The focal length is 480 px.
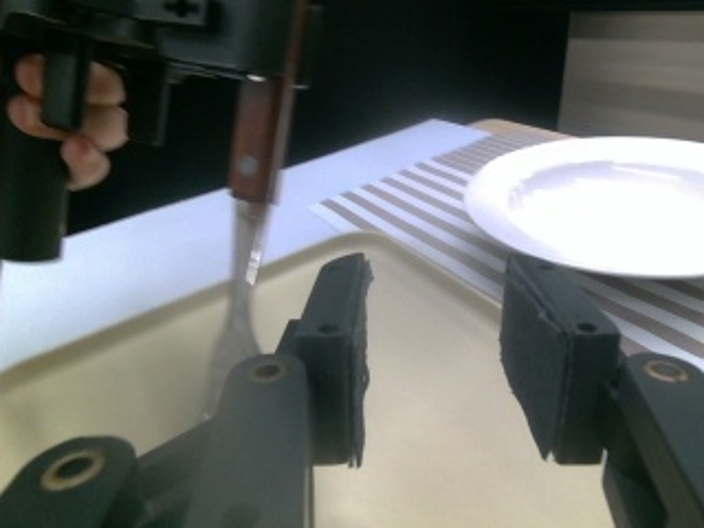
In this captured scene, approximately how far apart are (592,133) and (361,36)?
0.967 m

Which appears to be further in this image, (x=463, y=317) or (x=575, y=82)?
(x=575, y=82)

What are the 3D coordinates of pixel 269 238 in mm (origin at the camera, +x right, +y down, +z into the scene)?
(-68, -21, 408)

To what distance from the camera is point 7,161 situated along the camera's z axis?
0.635ft

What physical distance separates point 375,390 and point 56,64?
0.184m

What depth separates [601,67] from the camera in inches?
53.68

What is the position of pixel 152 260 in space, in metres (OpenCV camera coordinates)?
(-0.163, -0.003, 0.409)

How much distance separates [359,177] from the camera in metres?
0.494

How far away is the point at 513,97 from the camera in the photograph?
1151 millimetres

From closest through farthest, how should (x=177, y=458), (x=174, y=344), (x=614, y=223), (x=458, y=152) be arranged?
1. (x=177, y=458)
2. (x=174, y=344)
3. (x=614, y=223)
4. (x=458, y=152)

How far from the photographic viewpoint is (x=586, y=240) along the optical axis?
0.315 m

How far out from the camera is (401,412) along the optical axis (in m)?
0.224

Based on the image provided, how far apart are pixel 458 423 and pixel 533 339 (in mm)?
142

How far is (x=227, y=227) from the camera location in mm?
442

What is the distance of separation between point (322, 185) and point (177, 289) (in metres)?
0.189

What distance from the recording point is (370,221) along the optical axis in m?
0.406

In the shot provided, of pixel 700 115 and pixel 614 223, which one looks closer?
pixel 614 223

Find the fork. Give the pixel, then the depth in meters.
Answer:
(256, 155), 0.145 meters
